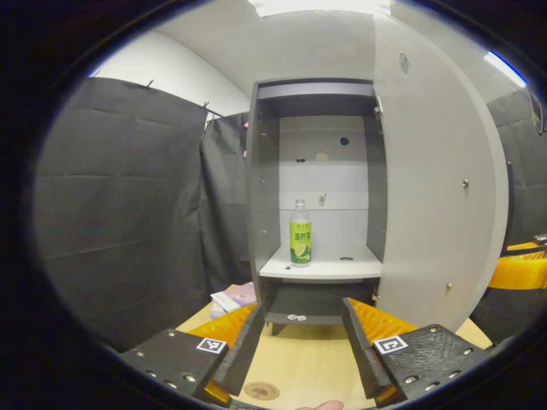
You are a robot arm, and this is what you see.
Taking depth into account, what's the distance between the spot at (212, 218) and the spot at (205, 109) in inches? About 39.2 inches.
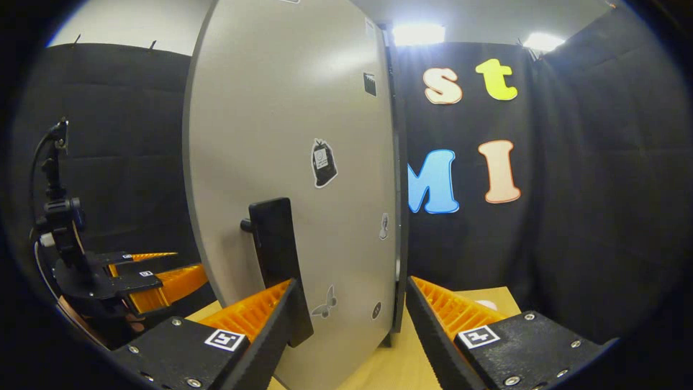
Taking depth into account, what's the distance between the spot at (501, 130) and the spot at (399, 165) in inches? About 30.2 inches.
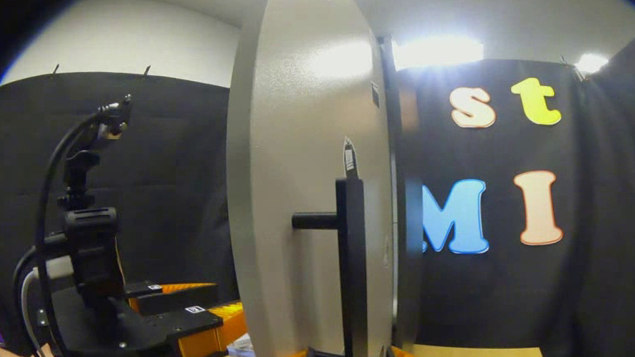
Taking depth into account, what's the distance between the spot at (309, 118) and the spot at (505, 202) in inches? About 35.0 inches.
